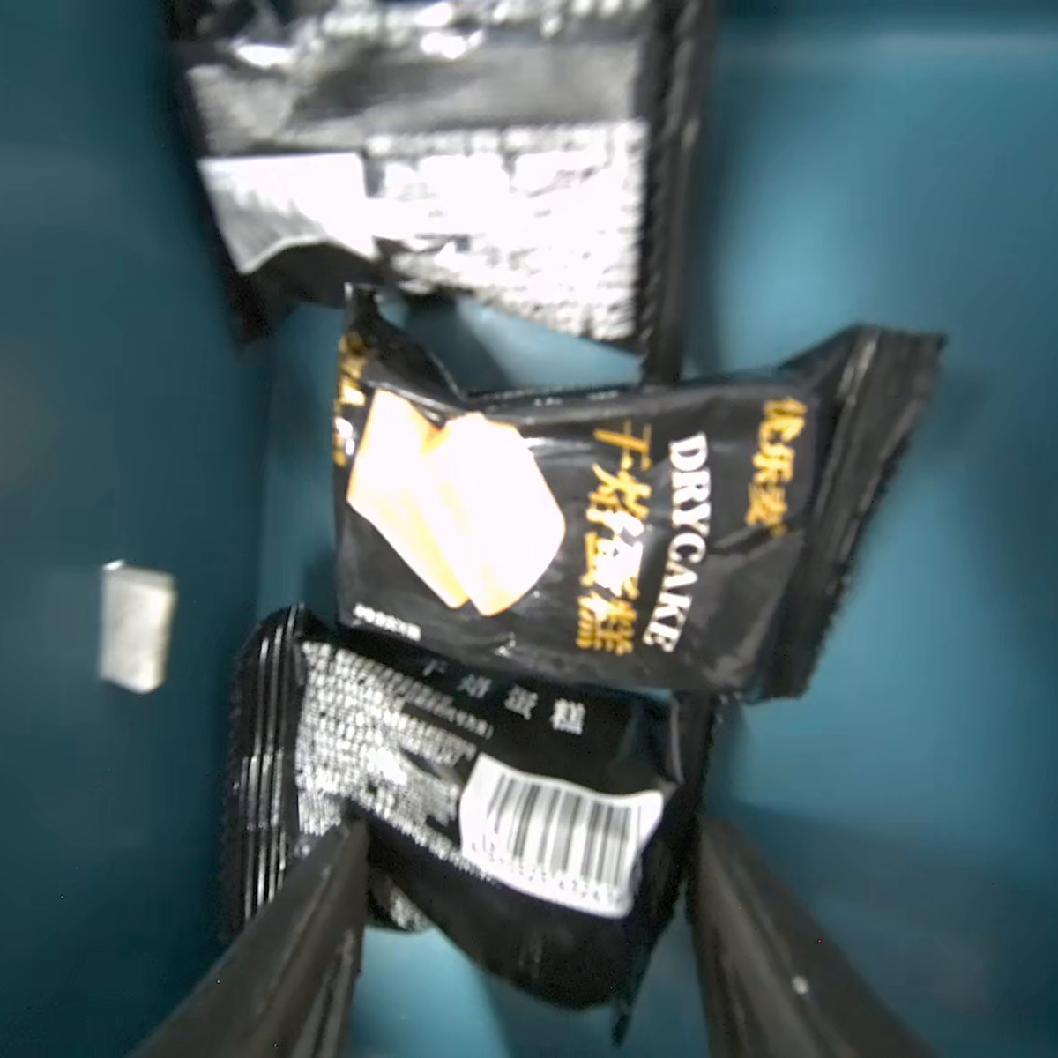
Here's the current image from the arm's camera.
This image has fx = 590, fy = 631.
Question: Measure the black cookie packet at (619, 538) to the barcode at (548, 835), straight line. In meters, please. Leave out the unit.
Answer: 0.041

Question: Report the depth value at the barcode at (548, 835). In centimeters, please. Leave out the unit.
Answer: 8.4

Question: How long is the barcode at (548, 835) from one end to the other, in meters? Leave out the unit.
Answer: 0.026

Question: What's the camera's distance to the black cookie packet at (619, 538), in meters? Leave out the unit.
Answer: 0.082

